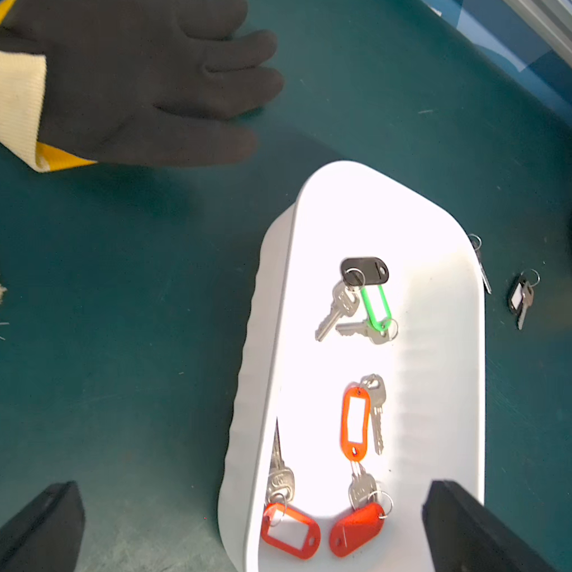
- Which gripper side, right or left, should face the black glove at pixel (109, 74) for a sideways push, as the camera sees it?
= left
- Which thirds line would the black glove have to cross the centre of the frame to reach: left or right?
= right
